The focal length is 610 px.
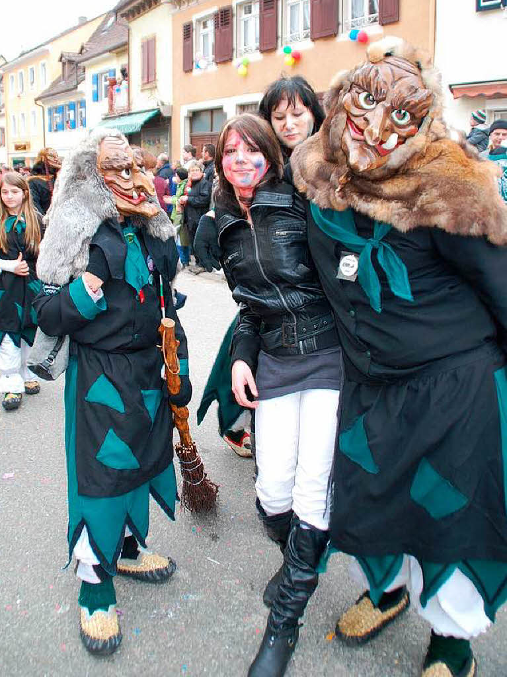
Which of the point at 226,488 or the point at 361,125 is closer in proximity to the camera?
the point at 361,125

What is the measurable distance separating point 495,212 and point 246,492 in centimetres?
223

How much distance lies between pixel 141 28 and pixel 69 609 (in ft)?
72.7

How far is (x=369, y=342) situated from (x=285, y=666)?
1156 millimetres

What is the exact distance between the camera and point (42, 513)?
319cm

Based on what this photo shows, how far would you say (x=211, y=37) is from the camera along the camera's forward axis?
694 inches

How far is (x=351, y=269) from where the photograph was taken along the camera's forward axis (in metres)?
1.85

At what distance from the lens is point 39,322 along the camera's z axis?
7.16 ft

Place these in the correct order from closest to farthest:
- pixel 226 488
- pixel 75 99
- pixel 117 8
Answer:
pixel 226 488, pixel 117 8, pixel 75 99

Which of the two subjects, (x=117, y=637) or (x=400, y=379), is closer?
(x=400, y=379)

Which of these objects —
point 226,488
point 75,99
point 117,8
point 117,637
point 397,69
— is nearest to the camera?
point 397,69

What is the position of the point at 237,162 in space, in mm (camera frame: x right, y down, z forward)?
(-56, -617, 2150)

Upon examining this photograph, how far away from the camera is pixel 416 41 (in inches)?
451

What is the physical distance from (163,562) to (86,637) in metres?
0.49

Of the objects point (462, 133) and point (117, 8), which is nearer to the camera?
point (462, 133)

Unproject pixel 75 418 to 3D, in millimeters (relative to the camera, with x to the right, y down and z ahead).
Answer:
(-660, 297, 2262)

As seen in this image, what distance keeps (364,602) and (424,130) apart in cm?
167

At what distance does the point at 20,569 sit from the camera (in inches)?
106

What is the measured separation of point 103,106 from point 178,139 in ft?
25.4

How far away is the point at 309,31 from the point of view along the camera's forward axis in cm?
1435

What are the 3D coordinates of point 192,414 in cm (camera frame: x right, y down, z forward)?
(-46, 57, 456)

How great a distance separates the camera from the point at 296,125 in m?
2.62

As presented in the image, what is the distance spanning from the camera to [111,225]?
221 cm
